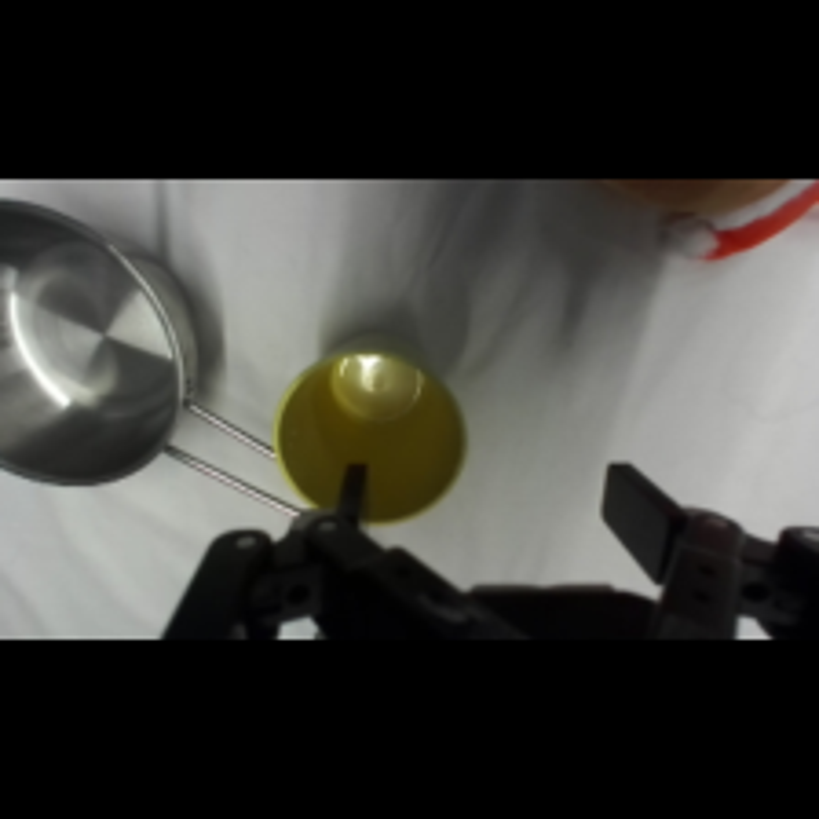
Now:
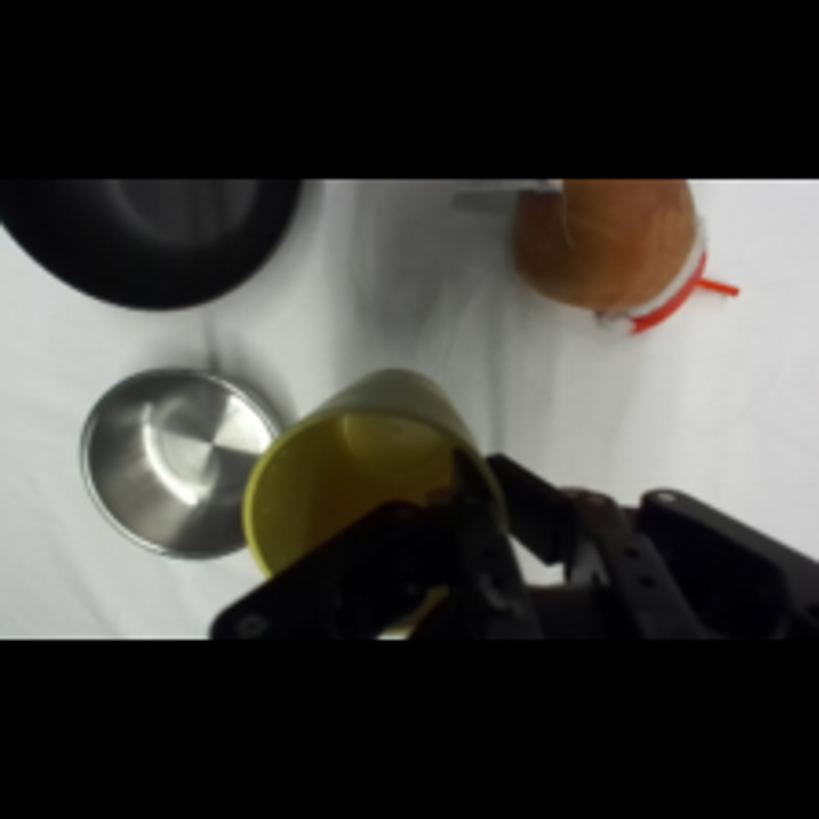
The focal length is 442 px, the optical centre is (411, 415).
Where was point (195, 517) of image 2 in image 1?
[74, 426]
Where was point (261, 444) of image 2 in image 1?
[171, 345]
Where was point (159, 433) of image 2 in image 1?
[32, 309]
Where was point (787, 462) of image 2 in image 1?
out of view
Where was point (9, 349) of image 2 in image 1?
out of view
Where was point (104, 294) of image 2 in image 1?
out of view
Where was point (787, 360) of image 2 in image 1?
out of view
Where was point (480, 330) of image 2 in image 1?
[490, 227]
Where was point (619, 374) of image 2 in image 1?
[671, 321]
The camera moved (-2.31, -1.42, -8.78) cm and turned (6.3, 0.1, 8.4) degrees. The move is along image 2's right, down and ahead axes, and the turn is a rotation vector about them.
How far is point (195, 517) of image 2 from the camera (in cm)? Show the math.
Match in image 1: (74, 426)
Lens distortion: small
Without the rotation = (74, 426) rotated by (-6.3, -0.1, -8.4) degrees = (77, 525)
Parallax in x = 77 - 195 = -118 px
Pixels from centre = 77 - 411 = -334 px
Depth = (focal length × move right - pixels from centre × move ahead) / parallax = (442 × (-2.31) - (-334) × (-8.78)) / (-118) = (-1021.02 - 2932.52) / (-118) = -3953.54 / (-118) = 33.5 cm
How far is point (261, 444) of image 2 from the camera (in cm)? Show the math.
Match in image 1: (171, 345)
Lens distortion: small
Without the rotation = (171, 345) rotated by (-6.3, -0.1, -8.4) degrees = (168, 429)
Parallax in x = 168 - 261 = -93 px
Pixels from centre = 168 - 411 = -243 px
Depth = (focal length × move right - pixels from centre × move ahead) / parallax = (442 × (-2.31) - (-243) × (-8.78)) / (-93) = (-1021.02 - 2133.54) / (-93) = -3154.56 / (-93) = 33.9 cm
